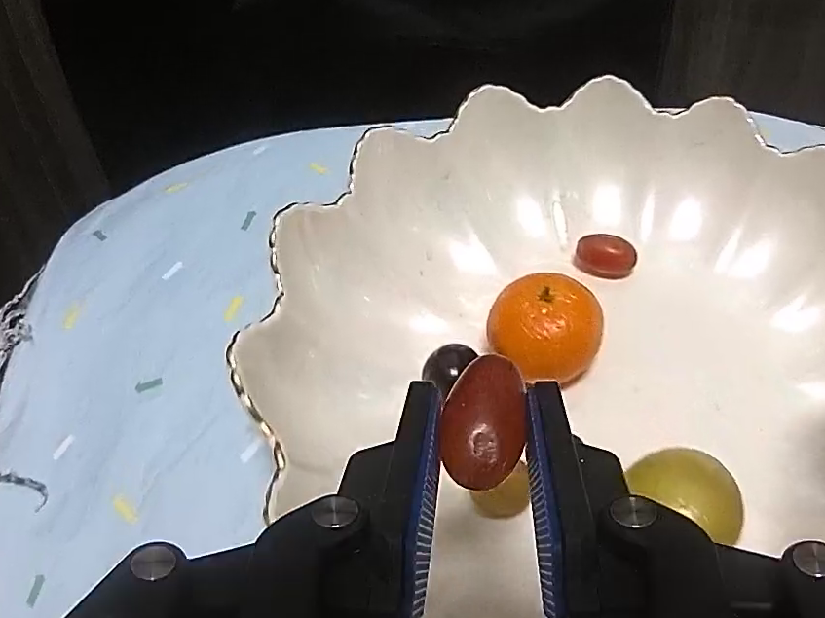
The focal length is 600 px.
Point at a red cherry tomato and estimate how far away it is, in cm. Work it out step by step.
Location: (607, 256)
Opposite edges: (574, 248), (635, 263)
Size in the image = sqrt((635 - 574)^2 + (263 - 248)^2) = 63 px
Physical size ≈ 3.0 cm
Distance from the camera = focal length * physical size / size in the image = 600 * 3.0 / 63 = 28.6 cm
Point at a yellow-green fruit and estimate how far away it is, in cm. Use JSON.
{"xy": [687, 493], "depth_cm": 16.0}
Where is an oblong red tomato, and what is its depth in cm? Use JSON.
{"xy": [483, 432], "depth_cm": 11.0}
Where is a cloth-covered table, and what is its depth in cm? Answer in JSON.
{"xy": [119, 364], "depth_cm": 24.3}
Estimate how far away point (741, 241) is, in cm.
27.7
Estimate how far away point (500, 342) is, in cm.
22.8
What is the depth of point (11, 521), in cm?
17.8
